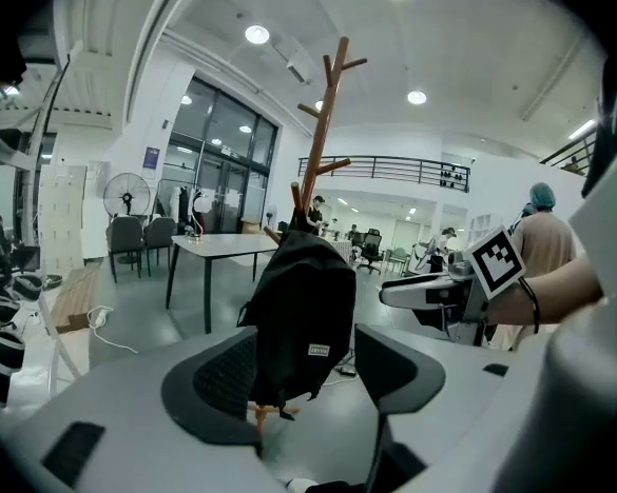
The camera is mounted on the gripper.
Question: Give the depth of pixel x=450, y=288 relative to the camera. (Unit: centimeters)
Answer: 16 centimeters.

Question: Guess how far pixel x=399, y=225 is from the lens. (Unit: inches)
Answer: 198 inches.

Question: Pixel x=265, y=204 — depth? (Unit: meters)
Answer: 5.50 meters.

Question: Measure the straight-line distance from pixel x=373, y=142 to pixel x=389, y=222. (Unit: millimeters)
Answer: 2788 millimeters.

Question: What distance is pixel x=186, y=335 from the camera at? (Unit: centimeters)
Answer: 102 centimeters.

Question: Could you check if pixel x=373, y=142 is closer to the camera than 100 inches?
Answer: No.

